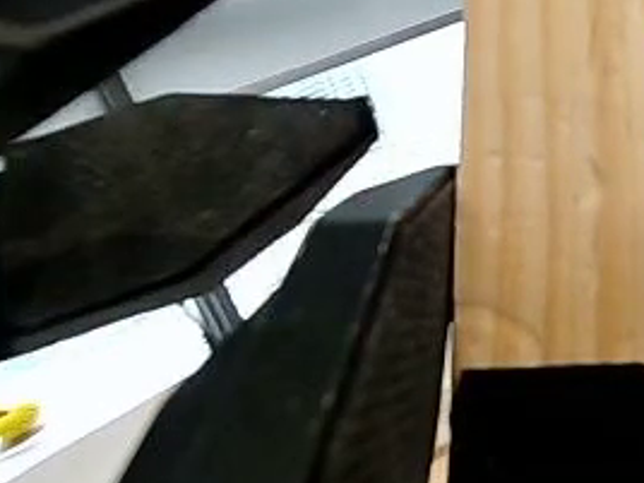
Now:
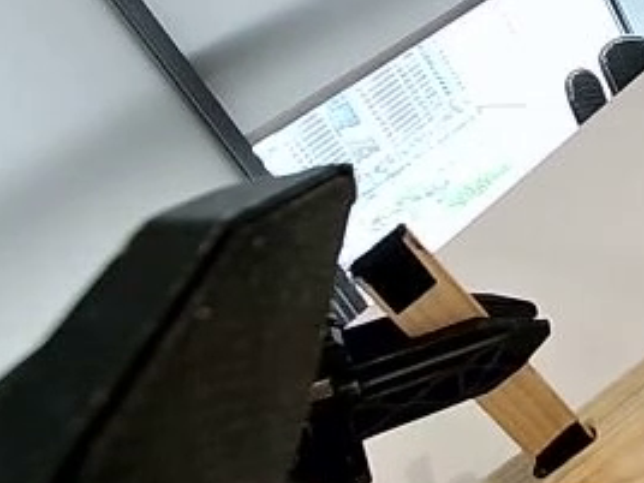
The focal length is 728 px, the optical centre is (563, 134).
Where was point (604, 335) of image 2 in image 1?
hidden
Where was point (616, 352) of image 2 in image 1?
hidden
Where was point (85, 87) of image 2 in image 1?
out of view
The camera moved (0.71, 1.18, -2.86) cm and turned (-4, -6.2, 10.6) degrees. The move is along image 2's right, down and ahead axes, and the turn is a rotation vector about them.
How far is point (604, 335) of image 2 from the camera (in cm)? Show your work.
Same point in image 1: hidden, so can't triangulate
Estimated depth ≈ 39.8 cm
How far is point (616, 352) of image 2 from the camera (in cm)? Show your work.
Same point in image 1: hidden, so can't triangulate
Estimated depth ≈ 38.1 cm
